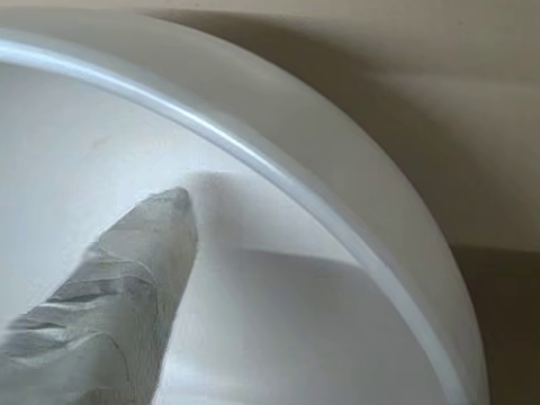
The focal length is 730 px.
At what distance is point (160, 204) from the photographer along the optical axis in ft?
0.42

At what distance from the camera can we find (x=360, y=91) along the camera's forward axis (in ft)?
0.42

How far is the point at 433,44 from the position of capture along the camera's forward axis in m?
0.12

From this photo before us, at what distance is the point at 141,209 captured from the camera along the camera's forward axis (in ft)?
0.41

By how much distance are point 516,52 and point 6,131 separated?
0.09 m

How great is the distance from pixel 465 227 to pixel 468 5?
0.04 meters

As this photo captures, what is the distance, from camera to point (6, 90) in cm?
12.7

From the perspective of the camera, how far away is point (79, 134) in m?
0.14

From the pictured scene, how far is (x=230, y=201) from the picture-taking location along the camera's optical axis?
0.14m

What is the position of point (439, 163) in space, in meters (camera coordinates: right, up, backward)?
(0.031, 0.007, -0.129)

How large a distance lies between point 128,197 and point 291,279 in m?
0.03

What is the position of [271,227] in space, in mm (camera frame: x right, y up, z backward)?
(1, -5, -140)

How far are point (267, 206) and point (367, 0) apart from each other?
0.04m

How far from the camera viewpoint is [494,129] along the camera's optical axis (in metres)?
0.12

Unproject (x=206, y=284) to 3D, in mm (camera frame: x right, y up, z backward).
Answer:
(-13, -17, -152)

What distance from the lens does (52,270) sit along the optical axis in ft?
0.49

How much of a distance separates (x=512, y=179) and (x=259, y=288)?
55 mm
